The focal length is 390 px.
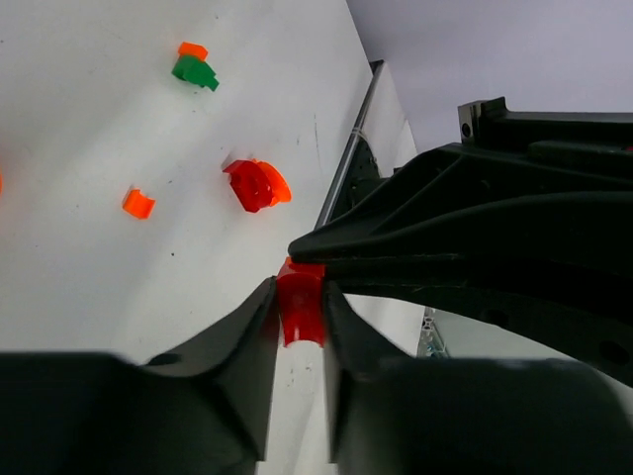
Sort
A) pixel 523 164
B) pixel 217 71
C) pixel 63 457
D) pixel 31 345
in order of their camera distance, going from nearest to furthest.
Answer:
pixel 63 457
pixel 523 164
pixel 31 345
pixel 217 71

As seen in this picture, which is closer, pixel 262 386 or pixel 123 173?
pixel 262 386

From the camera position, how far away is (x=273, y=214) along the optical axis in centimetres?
42.1

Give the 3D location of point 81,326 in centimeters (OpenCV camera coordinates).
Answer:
(-15.0, 5.5, 24.7)

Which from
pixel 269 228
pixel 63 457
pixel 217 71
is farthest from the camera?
pixel 269 228

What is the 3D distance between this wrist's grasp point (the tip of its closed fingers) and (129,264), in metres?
0.179

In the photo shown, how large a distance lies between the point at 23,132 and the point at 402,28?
1.916 feet

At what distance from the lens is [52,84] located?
23.2 centimetres

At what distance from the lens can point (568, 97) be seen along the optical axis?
63.9 centimetres

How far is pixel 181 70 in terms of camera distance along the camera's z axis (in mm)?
305

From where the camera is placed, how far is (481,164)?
0.452 feet

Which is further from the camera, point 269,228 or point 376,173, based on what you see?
point 376,173

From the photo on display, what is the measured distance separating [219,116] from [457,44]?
0.465 m

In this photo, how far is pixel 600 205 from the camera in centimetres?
9.0

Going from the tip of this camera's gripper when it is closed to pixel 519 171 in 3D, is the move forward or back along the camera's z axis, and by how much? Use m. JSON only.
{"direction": "back", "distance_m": 0.027}

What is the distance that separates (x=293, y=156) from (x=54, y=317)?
0.295 meters

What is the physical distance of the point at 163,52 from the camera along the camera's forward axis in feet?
0.984

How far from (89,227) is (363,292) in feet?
0.646

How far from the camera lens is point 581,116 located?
0.123 metres

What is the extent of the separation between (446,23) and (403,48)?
8.0 centimetres

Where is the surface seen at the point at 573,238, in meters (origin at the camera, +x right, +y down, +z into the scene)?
(0.066, 0.000, 0.098)

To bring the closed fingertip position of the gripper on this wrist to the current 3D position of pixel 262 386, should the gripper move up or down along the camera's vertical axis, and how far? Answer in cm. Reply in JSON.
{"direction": "down", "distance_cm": 2.1}

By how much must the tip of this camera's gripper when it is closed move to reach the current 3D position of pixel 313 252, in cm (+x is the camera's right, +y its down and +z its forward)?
(0.5, -1.3, 0.2)

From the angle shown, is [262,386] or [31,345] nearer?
[262,386]

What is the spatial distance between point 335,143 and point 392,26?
25.1 centimetres

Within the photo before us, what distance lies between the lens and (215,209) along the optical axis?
1.139ft

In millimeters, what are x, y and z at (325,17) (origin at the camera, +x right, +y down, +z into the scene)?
(15, -302, 522)
